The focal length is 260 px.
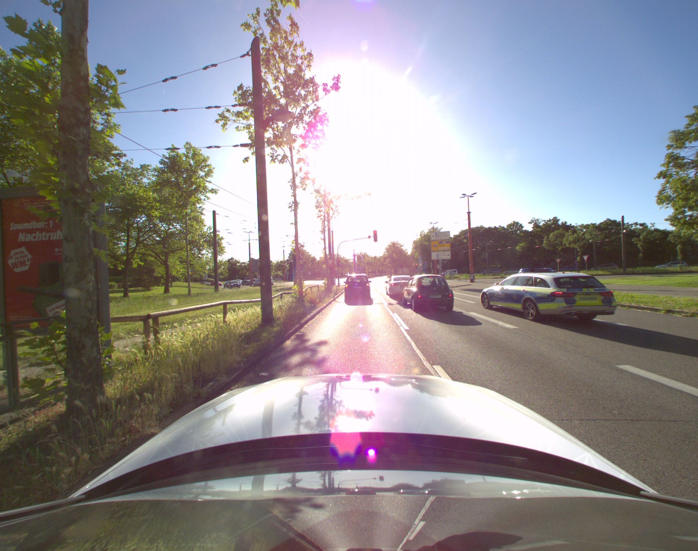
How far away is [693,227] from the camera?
15.3 metres

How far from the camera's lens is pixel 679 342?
17.6ft

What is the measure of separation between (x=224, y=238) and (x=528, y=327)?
132 ft

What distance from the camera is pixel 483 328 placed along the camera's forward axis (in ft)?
23.7

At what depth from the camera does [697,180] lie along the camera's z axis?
14728 mm

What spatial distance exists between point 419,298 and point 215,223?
23.7m

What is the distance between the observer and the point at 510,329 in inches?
275

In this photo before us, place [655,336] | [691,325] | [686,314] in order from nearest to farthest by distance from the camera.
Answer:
[655,336], [691,325], [686,314]

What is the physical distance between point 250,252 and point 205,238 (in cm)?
2448

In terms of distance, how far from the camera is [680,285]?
16532mm

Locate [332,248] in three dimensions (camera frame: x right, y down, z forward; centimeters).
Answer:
(-403, -469, 4884)

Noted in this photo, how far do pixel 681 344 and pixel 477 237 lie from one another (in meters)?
73.6

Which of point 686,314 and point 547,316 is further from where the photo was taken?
point 686,314

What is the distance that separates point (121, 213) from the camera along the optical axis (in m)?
25.0

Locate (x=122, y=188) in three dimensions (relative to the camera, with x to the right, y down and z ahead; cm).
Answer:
(-246, -90, 278)

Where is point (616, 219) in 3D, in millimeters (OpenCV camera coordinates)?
(59671, -12135, 59480)

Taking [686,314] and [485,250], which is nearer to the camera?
[686,314]

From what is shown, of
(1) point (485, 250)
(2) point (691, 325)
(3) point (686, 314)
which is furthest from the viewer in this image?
(1) point (485, 250)

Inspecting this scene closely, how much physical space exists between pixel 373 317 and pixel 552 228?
8268 cm

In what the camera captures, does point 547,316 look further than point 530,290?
No

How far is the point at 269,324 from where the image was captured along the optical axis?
24.8 ft

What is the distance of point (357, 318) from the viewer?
942 centimetres

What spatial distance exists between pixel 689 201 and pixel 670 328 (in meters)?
14.7
